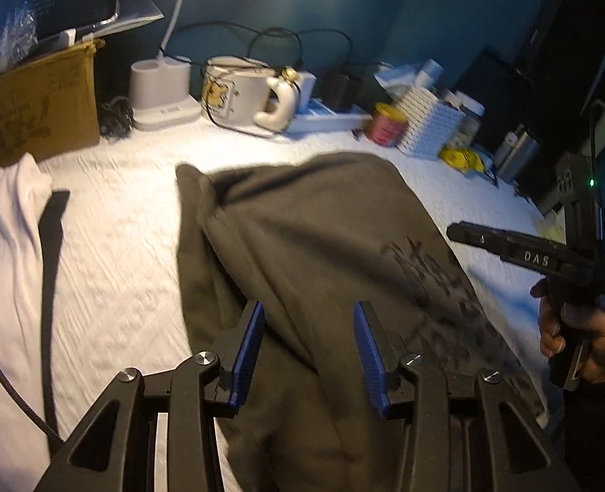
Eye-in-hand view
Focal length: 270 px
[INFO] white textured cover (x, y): (125,236)
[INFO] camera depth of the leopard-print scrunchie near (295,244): can't see any leopard-print scrunchie
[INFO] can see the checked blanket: no
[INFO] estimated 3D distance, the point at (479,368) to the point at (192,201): 29.0 centimeters
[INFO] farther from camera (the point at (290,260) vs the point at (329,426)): the point at (290,260)
